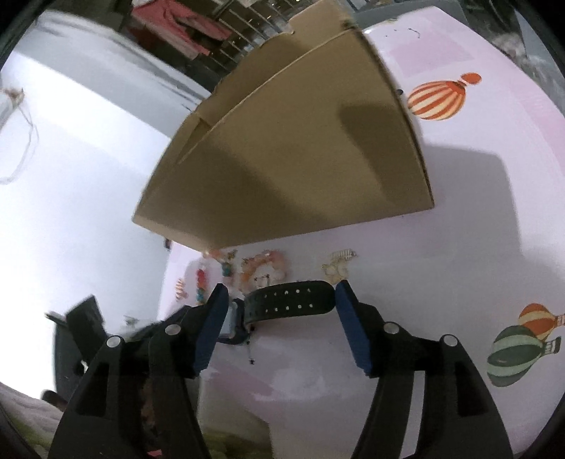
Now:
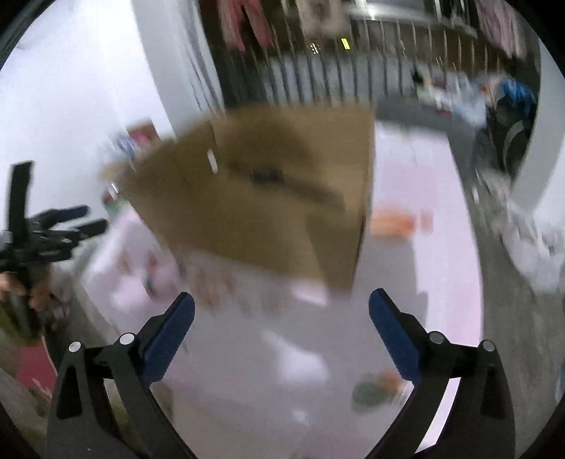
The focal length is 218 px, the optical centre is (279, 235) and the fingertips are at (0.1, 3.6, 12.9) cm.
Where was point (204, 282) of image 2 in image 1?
[251, 270]
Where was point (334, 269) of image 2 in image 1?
[402, 179]
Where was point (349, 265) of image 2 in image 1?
[415, 163]
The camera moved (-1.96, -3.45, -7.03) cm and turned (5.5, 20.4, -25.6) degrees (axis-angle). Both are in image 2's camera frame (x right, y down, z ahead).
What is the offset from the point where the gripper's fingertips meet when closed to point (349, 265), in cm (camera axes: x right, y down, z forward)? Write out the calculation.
Same point in image 1: (415, 163)
Lens distortion: too large to triangulate
Depth ≈ 17.4 cm
Right of the camera ≈ 5.8 cm
Down from the camera ≈ 2.5 cm
From the fingertips = (right, down, depth) - fingertips = (5.8, 2.5, 17.4) - (0.1, 3.6, 12.9) = (5.7, -1.1, 4.5) cm
Would closing now pinch that exact spot? no
